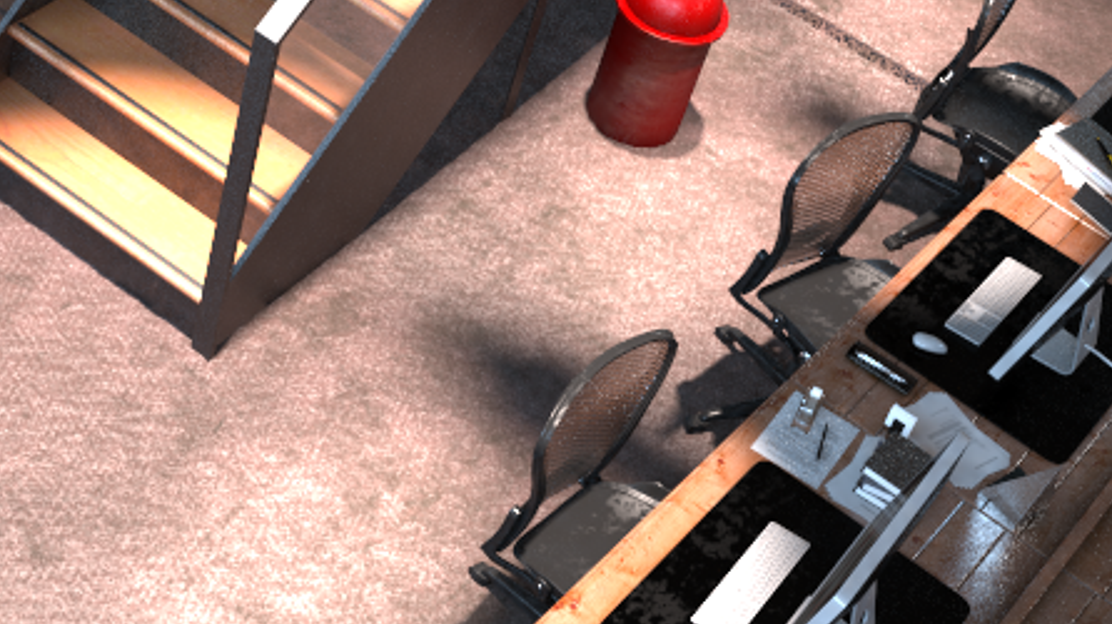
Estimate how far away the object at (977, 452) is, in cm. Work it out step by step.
Endpoints: (916, 400), (992, 476)
True size ≈ 30.4 cm
Size in pixels = √((992 − 916)² + (476 − 400)²) = 107 px
Focal length ≈ 2210 px
Depth = focal length × true size / size in pixels = 2210 × 30.4 / 107 = 627.9 cm
